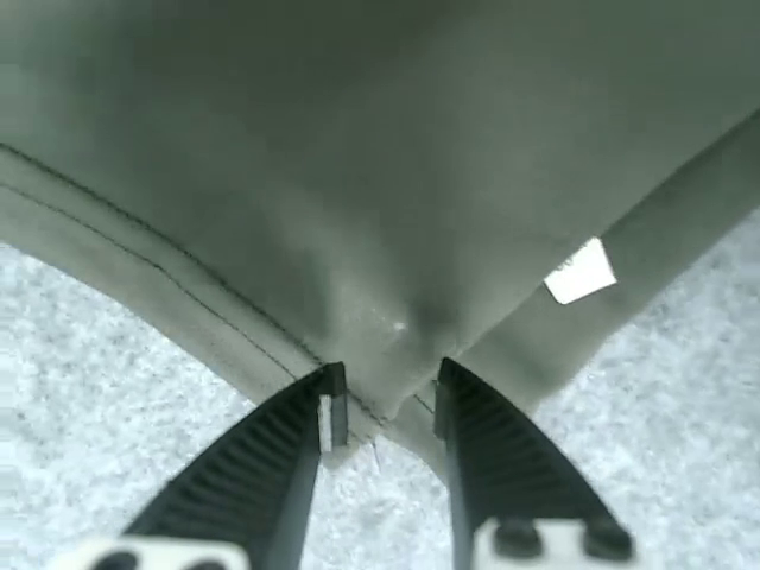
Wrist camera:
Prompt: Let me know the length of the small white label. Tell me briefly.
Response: Maybe 1.5 centimetres.

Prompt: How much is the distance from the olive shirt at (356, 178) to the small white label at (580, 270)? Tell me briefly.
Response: Close to 5.7 centimetres.

